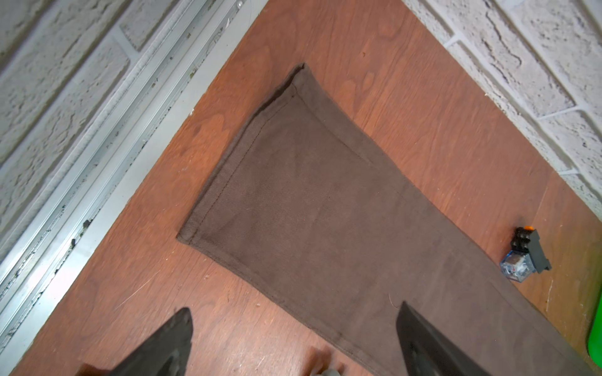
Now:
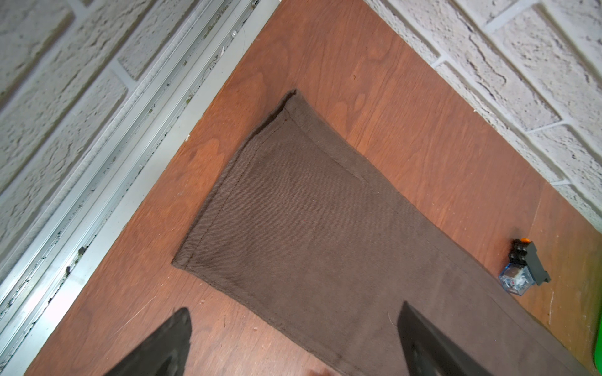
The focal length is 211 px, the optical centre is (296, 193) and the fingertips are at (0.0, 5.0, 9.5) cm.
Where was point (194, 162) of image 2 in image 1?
[198, 137]
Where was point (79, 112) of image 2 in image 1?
[81, 81]
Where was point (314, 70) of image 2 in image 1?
[322, 45]
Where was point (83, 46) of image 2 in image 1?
[84, 8]
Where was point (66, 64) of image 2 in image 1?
[67, 26]
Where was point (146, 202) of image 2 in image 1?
[150, 176]
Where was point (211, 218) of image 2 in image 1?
[215, 195]
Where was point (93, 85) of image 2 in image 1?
[95, 52]
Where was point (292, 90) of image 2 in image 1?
[300, 64]
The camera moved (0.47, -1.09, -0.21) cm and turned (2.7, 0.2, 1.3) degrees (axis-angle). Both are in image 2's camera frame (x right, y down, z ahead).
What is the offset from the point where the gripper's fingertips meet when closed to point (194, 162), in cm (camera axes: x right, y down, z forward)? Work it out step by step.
Same point in image 1: (198, 137)
Lens distortion: small, but non-square pixels can throw off triangulation
Estimated depth ≈ 22.8 cm
Right of the camera ≈ -11.0 cm
Down from the camera ≈ -3.2 cm
From the fingertips = (right, down, depth) - fingertips = (-11.0, -3.2, 22.8) - (0.0, 5.0, 9.5) = (-11.0, -8.2, 13.3) cm
Between the fingers? no
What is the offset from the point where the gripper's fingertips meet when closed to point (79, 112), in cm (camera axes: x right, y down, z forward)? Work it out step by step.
Same point in image 1: (81, 81)
Lens distortion: small, but non-square pixels can throw off triangulation
Estimated depth ≈ 19.7 cm
Right of the camera ≈ -20.2 cm
Down from the camera ≈ -7.2 cm
From the fingertips = (right, down, depth) - fingertips = (-20.2, -7.2, 19.7) - (0.0, 5.0, 9.5) = (-20.2, -12.2, 10.2) cm
Between the fingers? no
